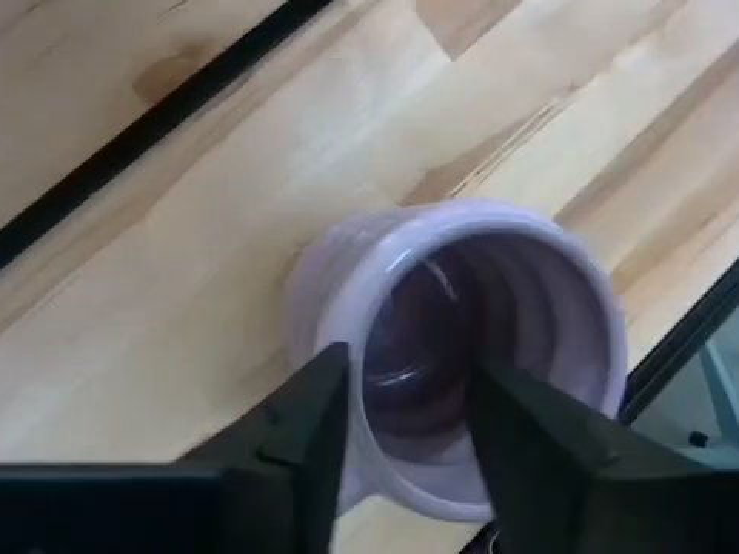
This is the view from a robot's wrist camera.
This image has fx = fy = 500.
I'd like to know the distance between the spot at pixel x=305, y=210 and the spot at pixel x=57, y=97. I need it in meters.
0.101 m.
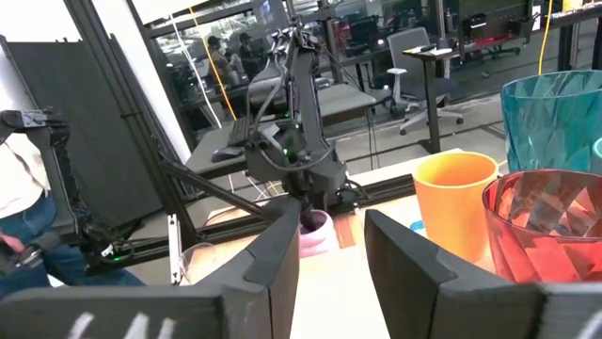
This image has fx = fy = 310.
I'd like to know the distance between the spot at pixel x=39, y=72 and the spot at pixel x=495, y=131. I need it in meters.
3.970 m.
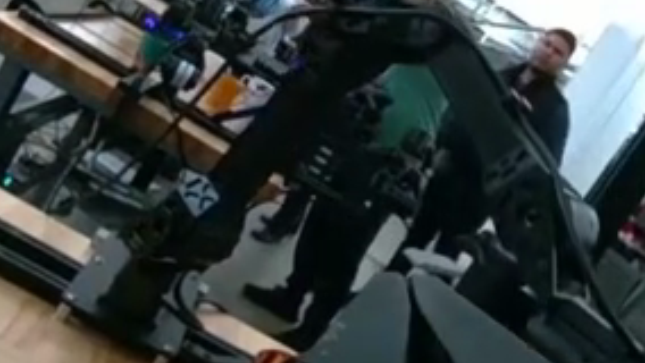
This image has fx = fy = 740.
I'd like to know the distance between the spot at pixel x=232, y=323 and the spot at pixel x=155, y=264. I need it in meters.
0.156 m.
